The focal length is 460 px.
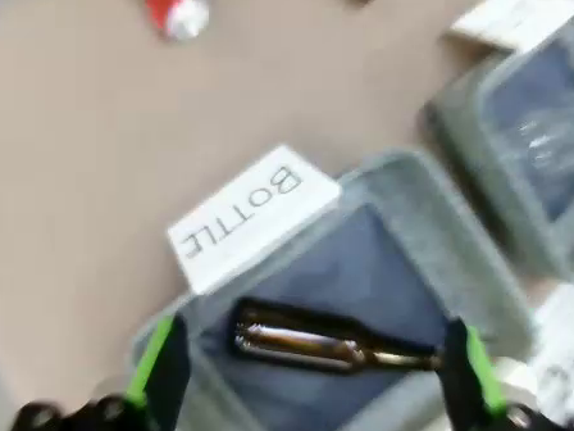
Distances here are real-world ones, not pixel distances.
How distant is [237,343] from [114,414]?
0.918ft

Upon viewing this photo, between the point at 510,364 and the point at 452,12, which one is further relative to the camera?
the point at 452,12

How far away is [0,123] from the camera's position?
0.385 meters

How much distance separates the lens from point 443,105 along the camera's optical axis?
1.362ft

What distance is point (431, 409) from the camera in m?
0.387

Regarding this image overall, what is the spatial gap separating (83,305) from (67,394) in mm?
90

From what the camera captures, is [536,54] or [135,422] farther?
[536,54]

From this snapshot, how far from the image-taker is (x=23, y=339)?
38.1cm

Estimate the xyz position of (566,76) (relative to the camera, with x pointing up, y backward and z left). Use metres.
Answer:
(0.172, -0.483, -0.345)

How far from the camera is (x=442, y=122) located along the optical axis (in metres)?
0.428

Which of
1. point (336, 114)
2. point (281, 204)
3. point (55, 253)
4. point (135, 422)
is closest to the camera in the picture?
point (135, 422)

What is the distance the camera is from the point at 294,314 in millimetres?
379

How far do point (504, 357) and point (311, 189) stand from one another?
0.772 ft

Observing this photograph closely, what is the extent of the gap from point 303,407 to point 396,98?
0.314 metres

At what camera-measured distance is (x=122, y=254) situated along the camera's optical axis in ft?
1.312

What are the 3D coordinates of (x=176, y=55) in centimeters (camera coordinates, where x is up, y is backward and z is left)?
(15.2, -41.7, 10.5)

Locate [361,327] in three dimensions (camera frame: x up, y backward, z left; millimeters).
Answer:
(-96, -388, -65)

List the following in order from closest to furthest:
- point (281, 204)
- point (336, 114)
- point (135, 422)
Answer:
point (135, 422) < point (281, 204) < point (336, 114)

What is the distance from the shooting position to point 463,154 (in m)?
0.419

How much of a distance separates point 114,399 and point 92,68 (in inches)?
15.16

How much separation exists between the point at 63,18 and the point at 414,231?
1.328ft

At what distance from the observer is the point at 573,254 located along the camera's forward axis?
438mm
